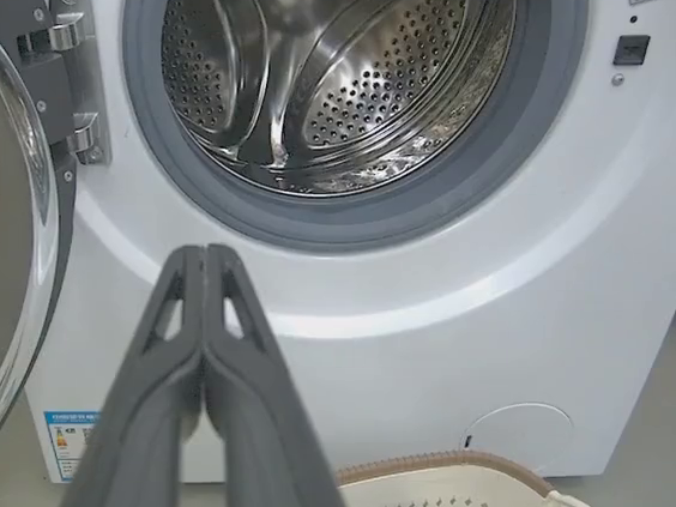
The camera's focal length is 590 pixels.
i need the depth for the spot at pixel x=653, y=498
Answer: 71.8 centimeters
Which has the larger distance to the camera, the spot at pixel x=212, y=4 or the spot at pixel x=182, y=230?
Answer: the spot at pixel x=212, y=4
What's the additional depth of the spot at pixel x=427, y=442 compared with the spot at pixel x=607, y=65?
Answer: 16.1 centimeters
Checking: how far is the spot at pixel x=663, y=233 from my camera right now?
Answer: 53.5 centimeters
Please report the distance between the lens and the spot at pixel x=299, y=300.
Answer: 53.7 centimeters
How far do you reckon the spot at pixel x=663, y=233 is from the spot at pixel x=653, y=498?
Answer: 34.7 centimeters
